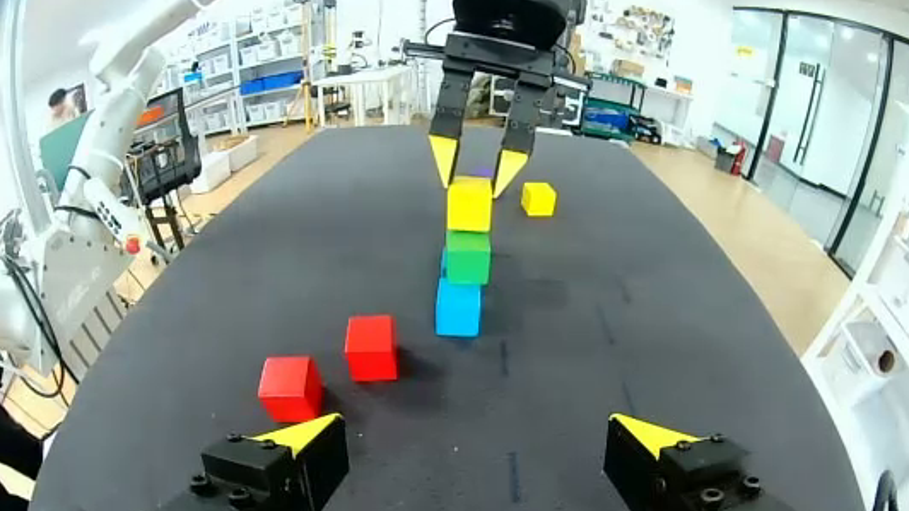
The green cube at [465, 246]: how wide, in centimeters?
about 2.9 cm
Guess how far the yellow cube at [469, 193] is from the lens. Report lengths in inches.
about 9.4 in
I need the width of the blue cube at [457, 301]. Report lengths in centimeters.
about 3.0 cm
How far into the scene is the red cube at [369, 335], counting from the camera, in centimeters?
about 21.4 cm
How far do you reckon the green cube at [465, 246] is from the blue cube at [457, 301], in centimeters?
about 3.8 cm
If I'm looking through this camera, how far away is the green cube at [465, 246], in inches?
about 9.6 in
